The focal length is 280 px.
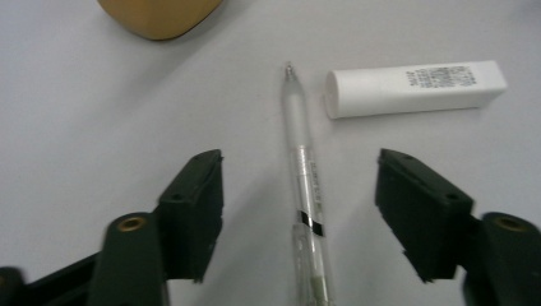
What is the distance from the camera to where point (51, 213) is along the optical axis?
13.2 centimetres

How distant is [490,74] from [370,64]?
0.196ft

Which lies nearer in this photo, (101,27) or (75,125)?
(75,125)

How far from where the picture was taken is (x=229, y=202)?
0.14 meters

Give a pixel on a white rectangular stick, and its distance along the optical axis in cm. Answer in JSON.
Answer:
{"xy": [414, 88], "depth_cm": 13.5}

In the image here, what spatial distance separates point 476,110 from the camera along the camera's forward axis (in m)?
0.15

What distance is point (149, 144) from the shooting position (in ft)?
0.48

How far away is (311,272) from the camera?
0.406 feet

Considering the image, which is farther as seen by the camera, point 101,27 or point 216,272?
point 101,27

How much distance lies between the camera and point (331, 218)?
13.3cm

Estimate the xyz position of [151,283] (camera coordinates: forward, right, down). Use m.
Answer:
(0.048, -0.021, 0.023)

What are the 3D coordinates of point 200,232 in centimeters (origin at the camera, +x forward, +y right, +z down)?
(7.3, -1.8, 2.1)

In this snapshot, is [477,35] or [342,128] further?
[477,35]

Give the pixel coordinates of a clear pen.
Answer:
(313, 211)

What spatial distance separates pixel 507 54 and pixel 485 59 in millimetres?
15

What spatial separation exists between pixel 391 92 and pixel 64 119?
0.17 metres

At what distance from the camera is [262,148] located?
145 mm

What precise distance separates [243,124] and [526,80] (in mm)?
169

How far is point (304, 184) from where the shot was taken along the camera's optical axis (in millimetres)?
139
